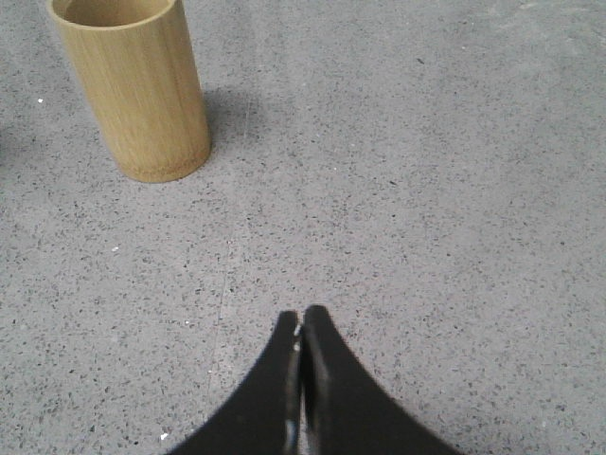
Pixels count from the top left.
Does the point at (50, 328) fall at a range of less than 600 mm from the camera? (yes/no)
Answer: yes
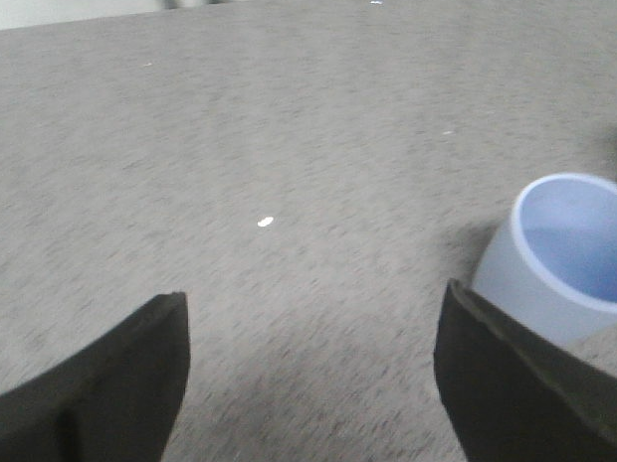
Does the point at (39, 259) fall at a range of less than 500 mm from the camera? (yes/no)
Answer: yes
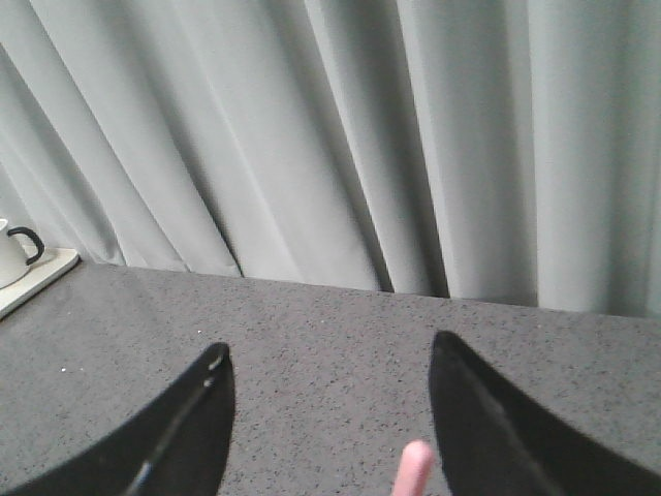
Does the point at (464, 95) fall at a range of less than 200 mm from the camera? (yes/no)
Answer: no
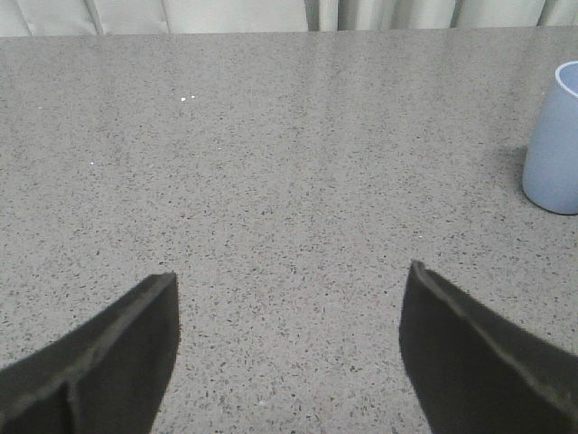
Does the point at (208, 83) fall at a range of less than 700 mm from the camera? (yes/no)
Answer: yes
